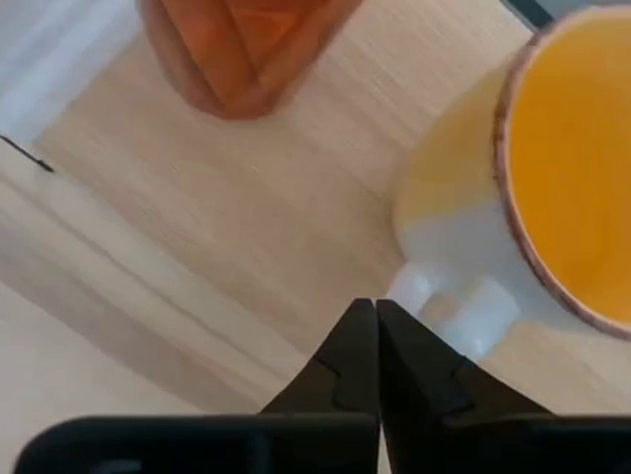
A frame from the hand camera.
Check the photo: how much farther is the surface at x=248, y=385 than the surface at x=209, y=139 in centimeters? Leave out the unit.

15.6

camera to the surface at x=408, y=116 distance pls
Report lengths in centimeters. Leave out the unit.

20.8

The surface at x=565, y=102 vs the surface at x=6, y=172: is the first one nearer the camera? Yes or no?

Yes.

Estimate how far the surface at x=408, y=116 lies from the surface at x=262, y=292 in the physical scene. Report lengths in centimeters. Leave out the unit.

10.1

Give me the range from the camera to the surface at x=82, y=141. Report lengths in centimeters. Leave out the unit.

18.2

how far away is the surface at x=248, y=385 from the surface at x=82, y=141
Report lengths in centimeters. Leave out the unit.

22.5

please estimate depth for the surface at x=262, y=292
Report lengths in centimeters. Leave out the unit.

19.1

